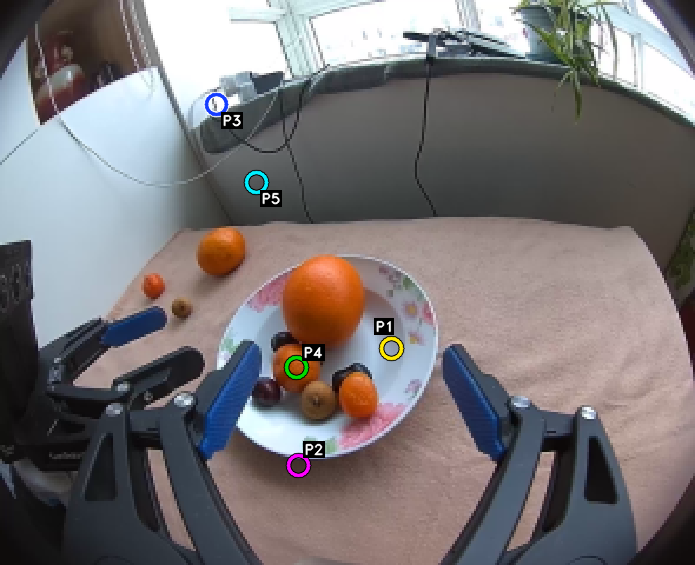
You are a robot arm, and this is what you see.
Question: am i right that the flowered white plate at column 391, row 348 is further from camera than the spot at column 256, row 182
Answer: no

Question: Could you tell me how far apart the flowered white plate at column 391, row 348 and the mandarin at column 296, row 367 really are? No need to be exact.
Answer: ~3 inches

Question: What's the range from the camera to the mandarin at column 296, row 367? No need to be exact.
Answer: ~7 inches

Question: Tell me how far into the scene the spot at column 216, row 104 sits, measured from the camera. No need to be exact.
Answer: ~19 inches

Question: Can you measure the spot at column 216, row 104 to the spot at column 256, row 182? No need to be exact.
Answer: ~9 inches

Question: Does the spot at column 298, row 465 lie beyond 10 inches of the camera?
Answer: no

